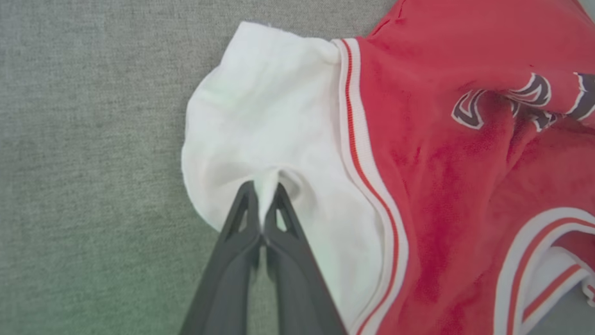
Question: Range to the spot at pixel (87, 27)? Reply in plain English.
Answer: The camera depth at the spot at pixel (87, 27) is 124mm.

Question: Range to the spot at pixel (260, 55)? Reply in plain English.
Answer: The camera depth at the spot at pixel (260, 55) is 145mm.

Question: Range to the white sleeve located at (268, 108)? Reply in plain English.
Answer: The camera depth at the white sleeve located at (268, 108) is 141mm.

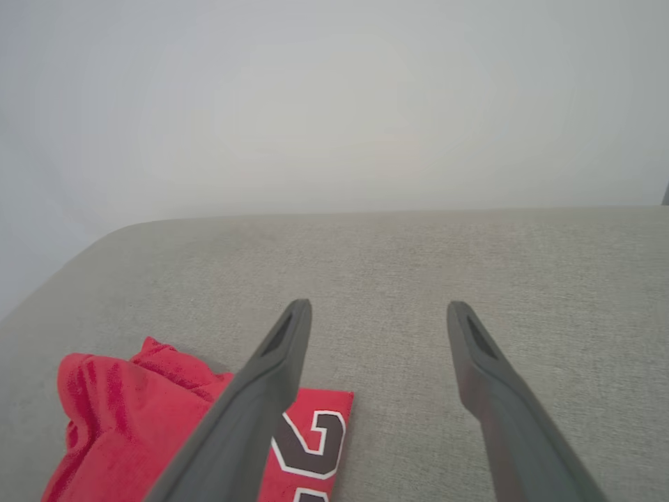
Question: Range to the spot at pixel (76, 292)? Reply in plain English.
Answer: The camera depth at the spot at pixel (76, 292) is 568mm.

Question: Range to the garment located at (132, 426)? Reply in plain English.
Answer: The camera depth at the garment located at (132, 426) is 250mm.

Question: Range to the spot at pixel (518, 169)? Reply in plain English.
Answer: The camera depth at the spot at pixel (518, 169) is 503mm.

